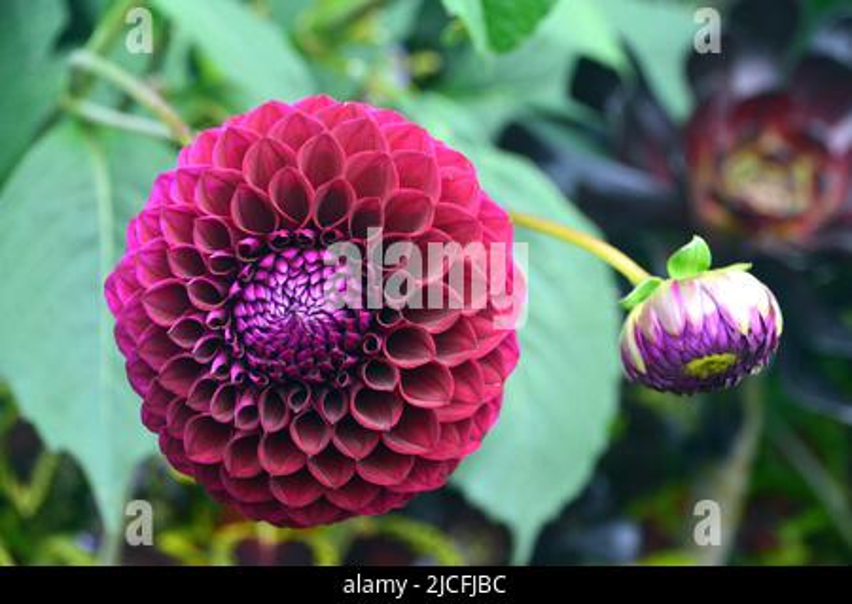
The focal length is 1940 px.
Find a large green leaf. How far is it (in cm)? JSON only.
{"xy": [550, 351], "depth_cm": 56.4}
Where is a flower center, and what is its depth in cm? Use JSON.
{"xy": [296, 317], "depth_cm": 42.3}
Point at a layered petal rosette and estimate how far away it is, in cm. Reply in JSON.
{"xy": [307, 313], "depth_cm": 42.3}
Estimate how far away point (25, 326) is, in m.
0.508
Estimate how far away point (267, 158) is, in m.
0.425
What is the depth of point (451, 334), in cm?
42.3
